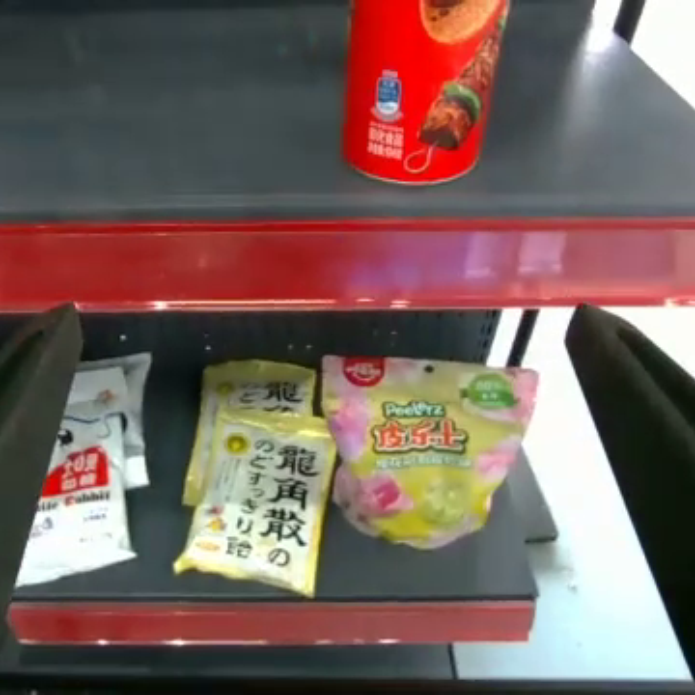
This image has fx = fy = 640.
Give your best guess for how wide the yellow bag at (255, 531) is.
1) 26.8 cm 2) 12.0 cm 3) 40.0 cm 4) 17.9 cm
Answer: 2
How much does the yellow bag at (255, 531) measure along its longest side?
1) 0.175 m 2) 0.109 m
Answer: 1
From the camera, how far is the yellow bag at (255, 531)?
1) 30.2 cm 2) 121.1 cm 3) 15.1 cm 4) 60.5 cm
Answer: 4
